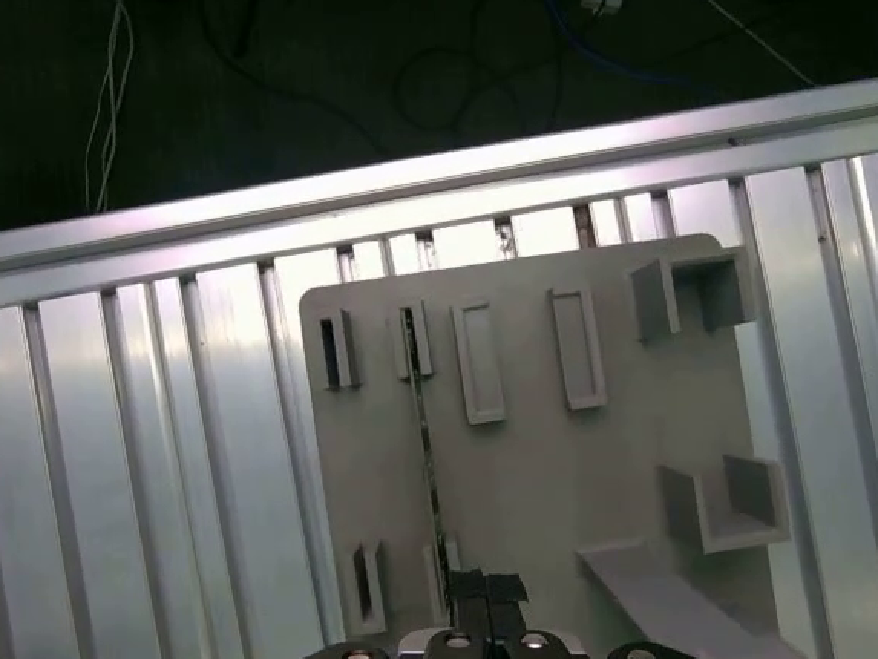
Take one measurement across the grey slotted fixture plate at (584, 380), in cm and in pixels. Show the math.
Actual size ~ 20.5 cm
Opposite edges: (327, 499), (749, 441)
Size in the image = sqrt((749 - 327)**2 + (499 - 441)**2) = 426 px
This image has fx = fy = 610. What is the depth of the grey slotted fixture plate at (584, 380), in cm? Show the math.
Distance from the camera = focal length * actual size / size in the image = 610 * 20.5 / 426 = 29.4 cm
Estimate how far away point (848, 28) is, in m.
1.156
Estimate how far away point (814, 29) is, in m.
1.155
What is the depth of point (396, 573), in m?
0.290
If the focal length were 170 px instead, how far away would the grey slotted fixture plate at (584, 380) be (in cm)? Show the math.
Distance from the camera = focal length * actual size / size in the image = 170 * 20.5 / 426 = 8.2 cm
